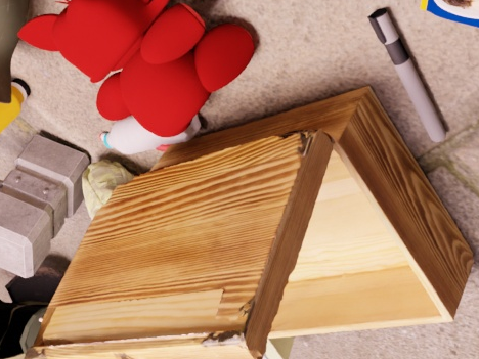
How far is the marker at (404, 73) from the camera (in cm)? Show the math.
Edge pixels: (376, 9), (442, 141)
Real size parallel to the image plane ≈ 13.3 cm
Size in pixels = √((442 − 376)² + (141 − 9)²) = 148 px
Focal length ≈ 940 px
Distance from the camera = focal length × real size / size in pixels = 940 × 13.3 / 148 = 84.5 cm
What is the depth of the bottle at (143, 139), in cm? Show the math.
Edge pixels: (101, 138), (202, 124)
Real size parallel to the image plane ≈ 11.6 cm
Size in pixels = √((202 − 101)² + (138 − 124)²) = 102 px
Distance from the camera = focal length × real size / size in pixels = 940 × 11.6 / 102 = 106.9 cm
